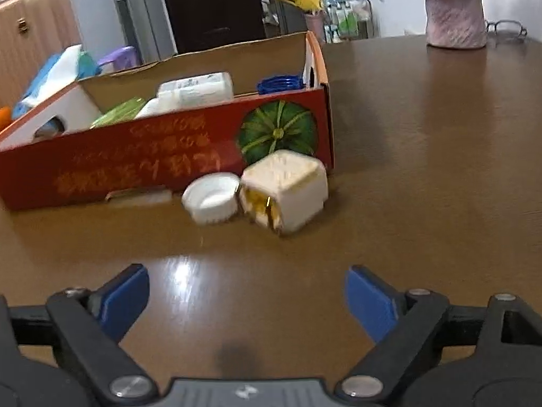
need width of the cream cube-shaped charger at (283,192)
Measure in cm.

5.7 cm.

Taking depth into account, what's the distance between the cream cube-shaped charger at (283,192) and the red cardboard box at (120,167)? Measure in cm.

14.3 cm.

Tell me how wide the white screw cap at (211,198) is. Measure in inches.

1.5 in.

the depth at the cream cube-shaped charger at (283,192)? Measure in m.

0.232 m.

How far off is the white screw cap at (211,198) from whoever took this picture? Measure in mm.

269 mm.

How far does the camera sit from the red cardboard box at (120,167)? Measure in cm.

30.4 cm.

